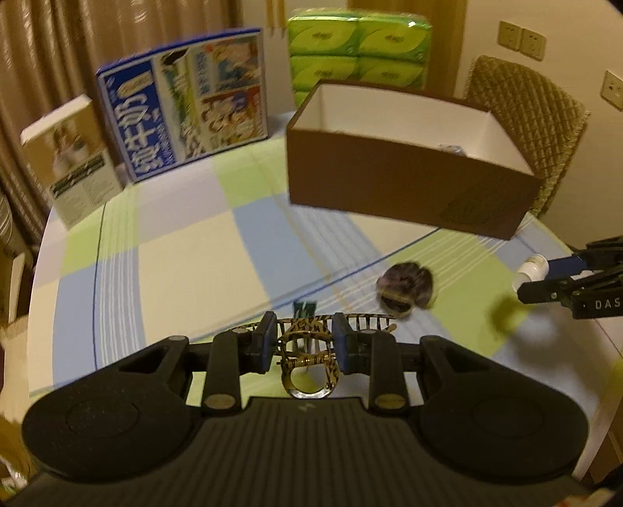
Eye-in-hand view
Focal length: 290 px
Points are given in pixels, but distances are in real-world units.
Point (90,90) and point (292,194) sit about 1240 mm from each other.
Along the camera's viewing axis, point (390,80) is 493 mm out.
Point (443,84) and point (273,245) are 928 mm apart.
